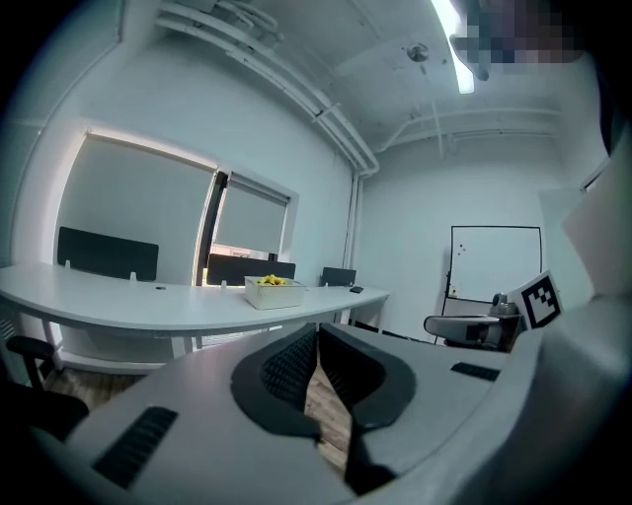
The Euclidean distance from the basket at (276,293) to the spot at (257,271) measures 1.6 ft.
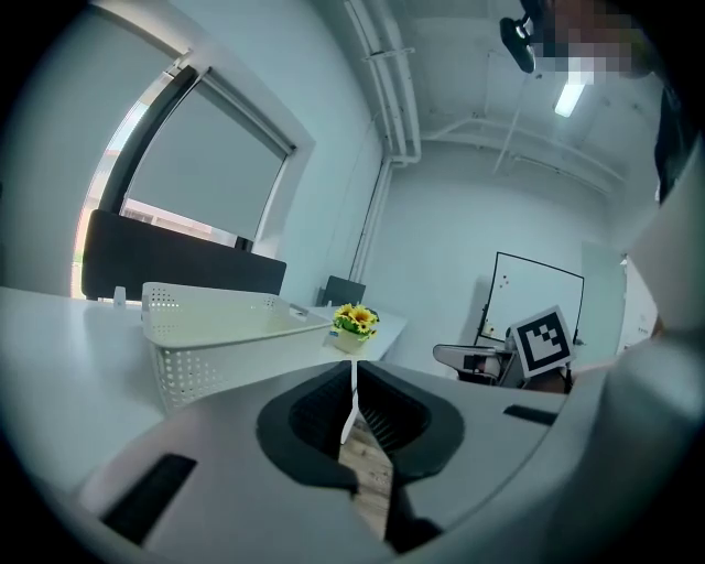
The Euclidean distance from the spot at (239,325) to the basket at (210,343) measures 1.0 ft.
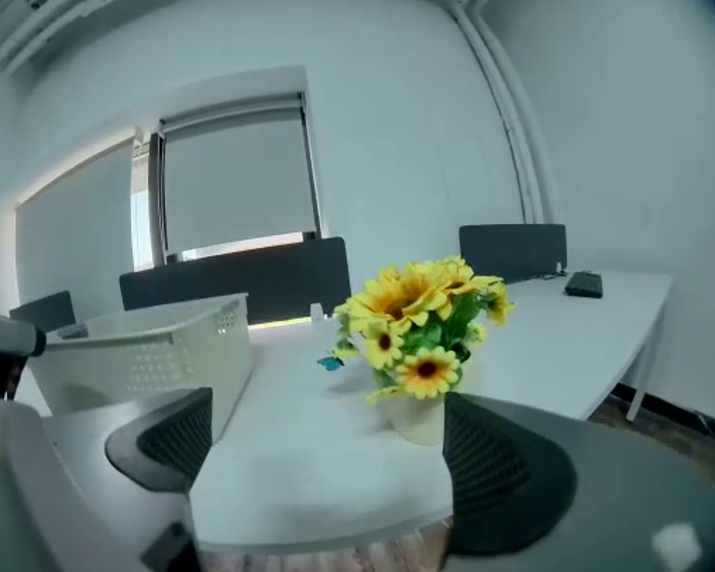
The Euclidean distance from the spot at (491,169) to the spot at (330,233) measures 2.9 ft.
